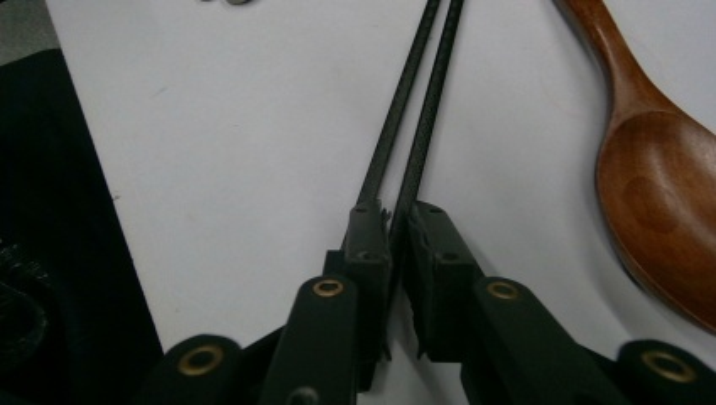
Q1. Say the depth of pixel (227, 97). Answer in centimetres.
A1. approximately 14.2 centimetres

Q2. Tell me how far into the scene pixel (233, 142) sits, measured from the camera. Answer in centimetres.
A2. approximately 13.4 centimetres

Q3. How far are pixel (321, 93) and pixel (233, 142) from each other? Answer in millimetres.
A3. approximately 37 millimetres

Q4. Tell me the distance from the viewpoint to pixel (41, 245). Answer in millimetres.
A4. approximately 200 millimetres

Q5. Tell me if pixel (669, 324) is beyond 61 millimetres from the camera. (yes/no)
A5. yes

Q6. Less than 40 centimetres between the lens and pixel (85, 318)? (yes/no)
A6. yes

